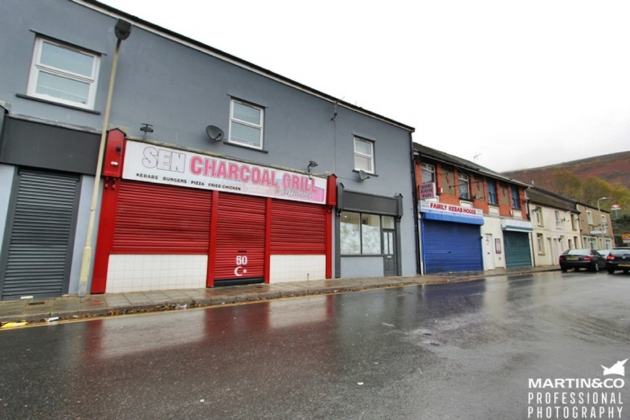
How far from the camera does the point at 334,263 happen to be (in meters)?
13.1

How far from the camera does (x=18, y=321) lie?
220 inches

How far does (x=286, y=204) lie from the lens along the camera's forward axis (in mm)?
12156

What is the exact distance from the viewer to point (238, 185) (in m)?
10.9

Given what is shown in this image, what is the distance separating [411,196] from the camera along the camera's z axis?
16812 mm

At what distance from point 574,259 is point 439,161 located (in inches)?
433

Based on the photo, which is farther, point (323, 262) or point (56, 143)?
point (323, 262)

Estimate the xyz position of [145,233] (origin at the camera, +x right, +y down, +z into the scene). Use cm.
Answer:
(-508, 71, 902)

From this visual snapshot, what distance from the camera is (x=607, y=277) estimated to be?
14820 millimetres

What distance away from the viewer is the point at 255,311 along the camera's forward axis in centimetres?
671

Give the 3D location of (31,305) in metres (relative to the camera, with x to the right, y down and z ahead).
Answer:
(-6.20, 2.08, 6.61)

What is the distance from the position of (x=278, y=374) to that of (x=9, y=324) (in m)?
5.50

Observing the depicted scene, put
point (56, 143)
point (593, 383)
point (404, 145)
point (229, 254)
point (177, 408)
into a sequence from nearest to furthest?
point (177, 408), point (593, 383), point (56, 143), point (229, 254), point (404, 145)

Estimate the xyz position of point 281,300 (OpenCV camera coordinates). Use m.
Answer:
(-0.94, 2.50, 8.37)

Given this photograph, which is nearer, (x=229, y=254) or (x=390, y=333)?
(x=390, y=333)

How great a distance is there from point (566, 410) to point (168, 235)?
31.6 ft

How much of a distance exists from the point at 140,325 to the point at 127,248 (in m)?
4.06

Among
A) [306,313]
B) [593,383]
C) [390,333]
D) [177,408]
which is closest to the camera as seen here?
[177,408]

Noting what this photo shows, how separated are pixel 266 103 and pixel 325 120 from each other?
307 cm

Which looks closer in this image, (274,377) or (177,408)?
(177,408)

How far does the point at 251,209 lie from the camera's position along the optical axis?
36.8 ft

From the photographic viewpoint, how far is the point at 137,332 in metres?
5.00

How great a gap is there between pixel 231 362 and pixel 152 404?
109 cm
